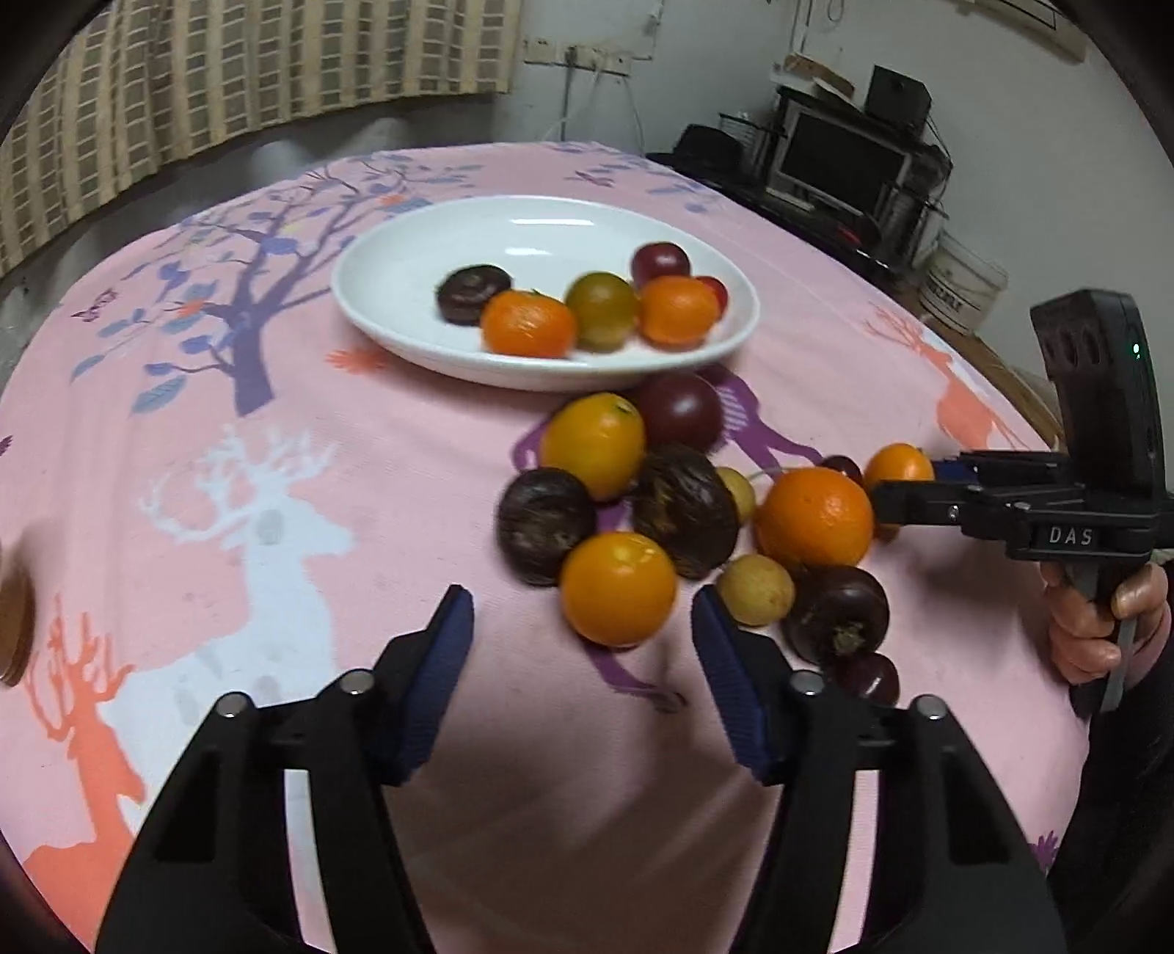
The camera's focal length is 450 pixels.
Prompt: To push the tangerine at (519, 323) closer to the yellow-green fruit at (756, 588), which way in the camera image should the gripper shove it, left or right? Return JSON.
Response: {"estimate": "right"}

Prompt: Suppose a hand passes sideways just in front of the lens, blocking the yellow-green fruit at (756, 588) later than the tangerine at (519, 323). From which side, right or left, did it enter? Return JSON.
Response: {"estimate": "left"}

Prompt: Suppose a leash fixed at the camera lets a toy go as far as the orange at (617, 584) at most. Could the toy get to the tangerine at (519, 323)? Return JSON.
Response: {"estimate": "no"}

